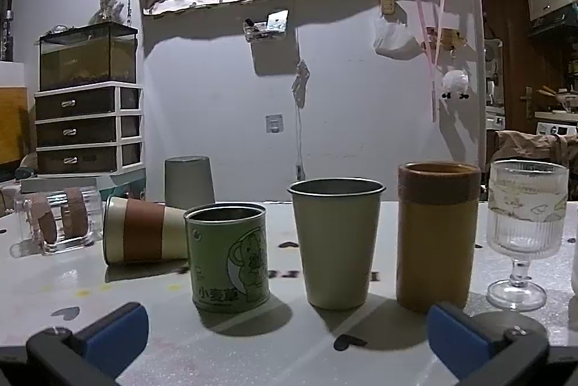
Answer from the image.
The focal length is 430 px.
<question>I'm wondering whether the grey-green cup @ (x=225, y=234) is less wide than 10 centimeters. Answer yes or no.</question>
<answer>Yes</answer>
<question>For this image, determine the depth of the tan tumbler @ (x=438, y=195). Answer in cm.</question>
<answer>32.5 centimeters</answer>
